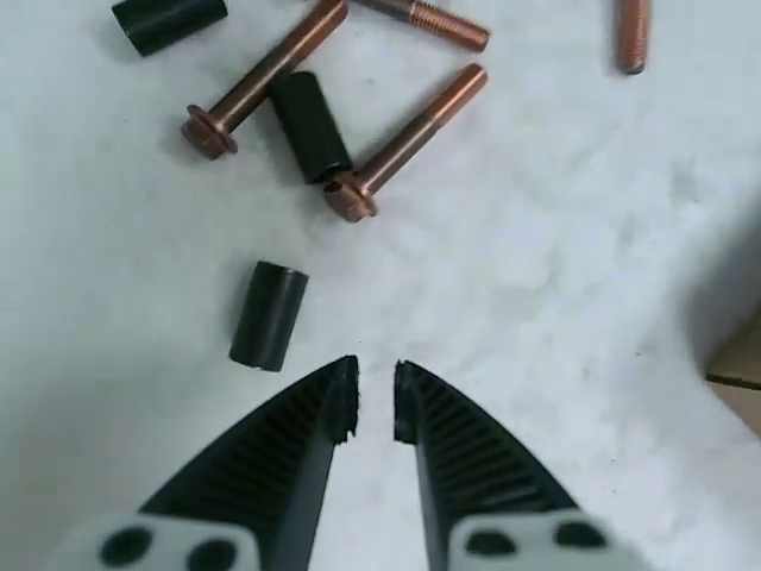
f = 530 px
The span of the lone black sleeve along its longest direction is 3.2 cm.
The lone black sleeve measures 1.7 cm across.
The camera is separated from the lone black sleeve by 17.0 cm.
